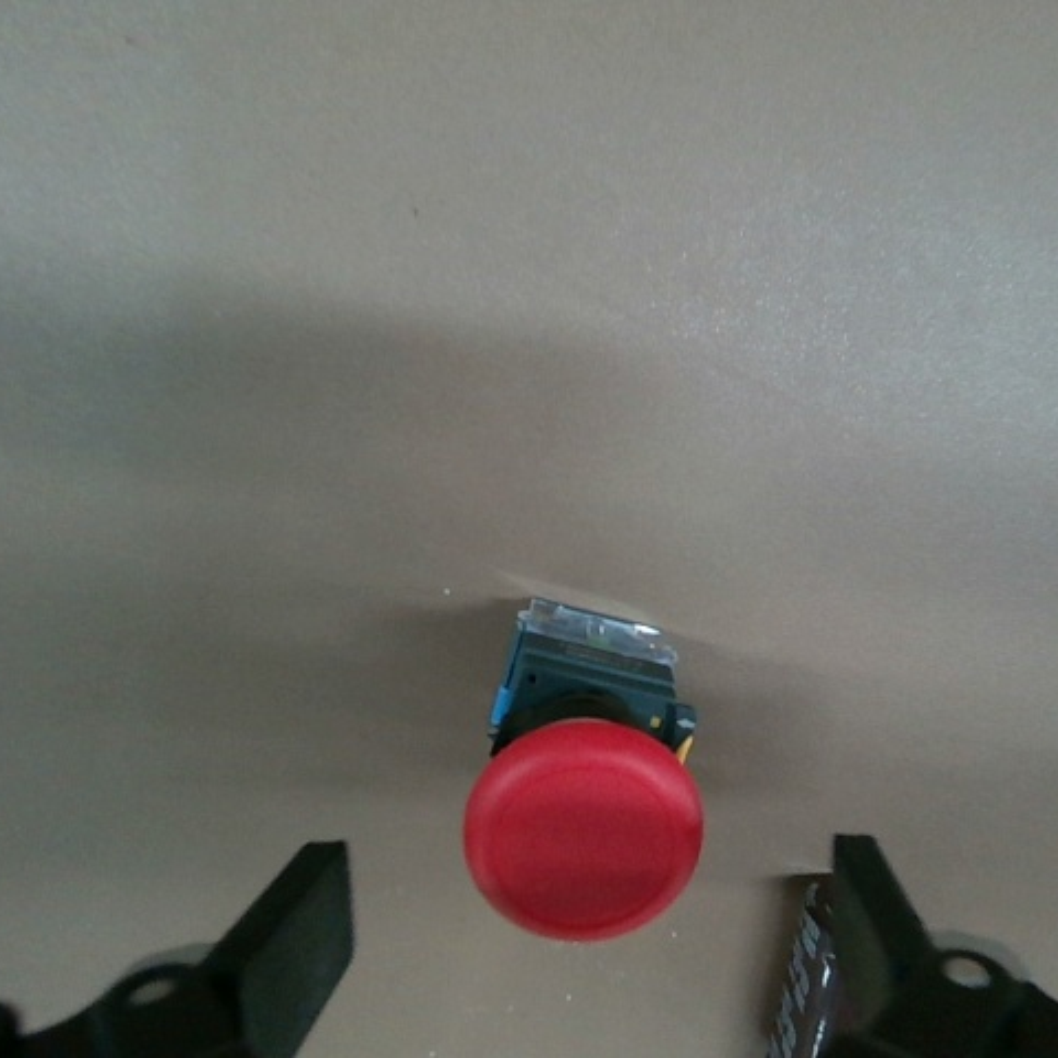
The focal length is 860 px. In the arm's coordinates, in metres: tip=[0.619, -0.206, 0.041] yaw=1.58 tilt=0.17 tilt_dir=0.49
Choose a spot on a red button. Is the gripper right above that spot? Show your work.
Red button: at (583, 821)
Where the gripper would land: (594, 861)
Gap right in the image ≈ -0.001 m
Gap up in the image ≈ 0.025 m
Image right, in the arm's axes = (cos(yaw), sin(yaw)) = (cos(1.58), sin(1.58)) = (-0.009, 1.000)
Image up, in the arm's axes = (-sin(yaw), cos(yaw)) = (-1.000, -0.009)
Move = gap right * image right + gap up * image up = -0.001 * (-0.009, 1.000) + 0.025 * (-1.000, -0.009) = (-0.025, -0.001) m
Target = tip + move = (0.619, -0.206) + (-0.025, -0.001) = (0.594, -0.207) m
Distance to move = sqrt((-0.025)^2 + (-0.001)^2) = 0.025 m
Lined up (within 0.02 m)? 0.025 >= 0.02, so no
